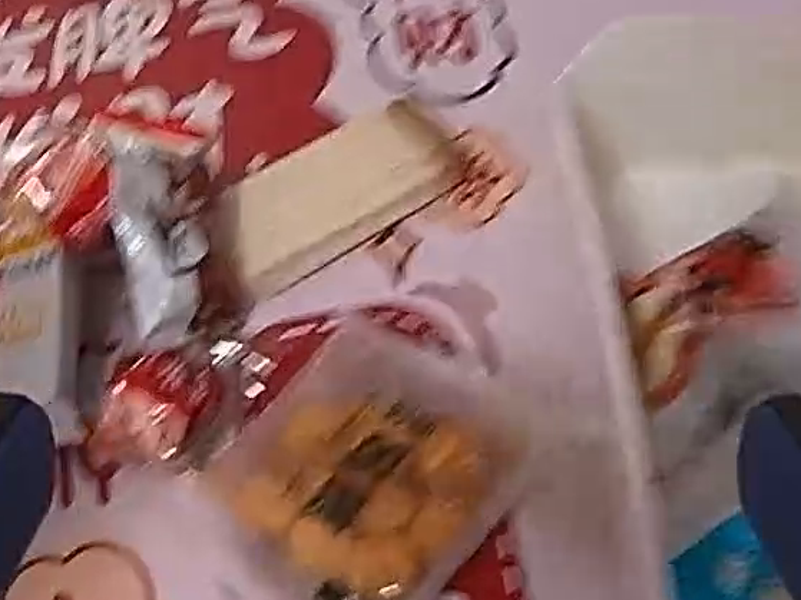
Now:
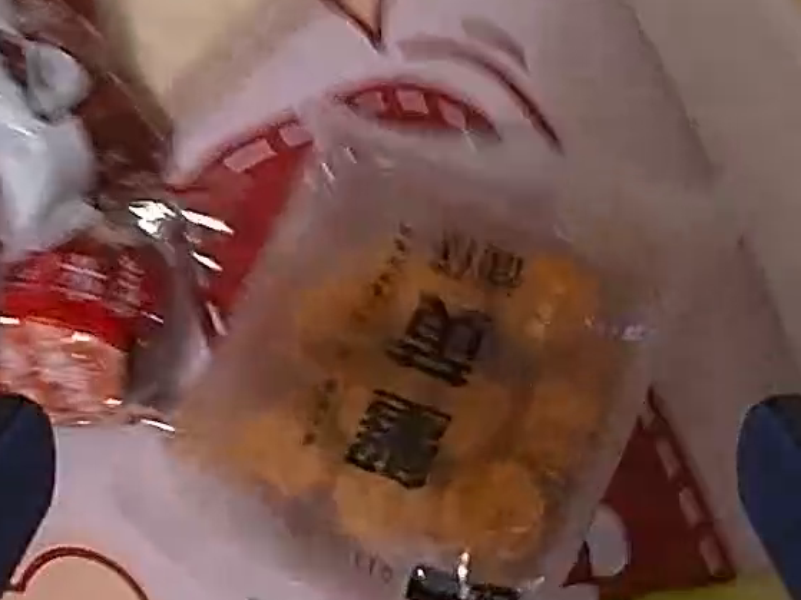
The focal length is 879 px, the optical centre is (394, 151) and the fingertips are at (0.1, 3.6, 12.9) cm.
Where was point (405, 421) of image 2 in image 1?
[342, 495]
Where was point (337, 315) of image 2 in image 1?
[320, 430]
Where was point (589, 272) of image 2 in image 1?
[482, 443]
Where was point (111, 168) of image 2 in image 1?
[207, 313]
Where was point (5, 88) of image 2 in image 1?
[151, 243]
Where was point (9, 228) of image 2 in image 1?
[132, 334]
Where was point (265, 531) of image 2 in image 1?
[242, 548]
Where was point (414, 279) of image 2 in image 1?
[372, 420]
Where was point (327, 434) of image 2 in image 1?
[294, 494]
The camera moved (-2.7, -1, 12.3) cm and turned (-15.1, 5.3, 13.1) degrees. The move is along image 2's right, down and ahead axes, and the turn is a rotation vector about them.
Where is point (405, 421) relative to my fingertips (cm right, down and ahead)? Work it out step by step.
Match in image 1: (342, 495)
Lens distortion: too large to triangulate
Depth ≈ 16.3 cm
Right of the camera ≈ 0.2 cm
Down from the camera ≈ 5.2 cm
Offset = (right, down, depth) − fingertips = (0.2, 5.2, 16.3) − (0.1, 3.6, 12.9) = (0.1, 1.6, 3.4) cm
Between the fingers? no
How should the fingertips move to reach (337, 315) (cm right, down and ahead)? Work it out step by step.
Match in image 1: (320, 430)
Lens distortion: too large to triangulate
Depth ≈ 17.7 cm
Right of the camera = (x − centre x) × depth ÷ focal length = (337 − 394) × 17.7 ÷ 879 = -1.1 cm
Down from the camera = (y − centre y) × depth ÷ focal length = (315 − 151) × 17.7 ÷ 879 = 3.3 cm
Offset = (right, down, depth) − fingertips = (-1.1, 3.3, 17.7) − (0.1, 3.6, 12.9) = (-1.2, -0.3, 4.8) cm
Between the fingers? no
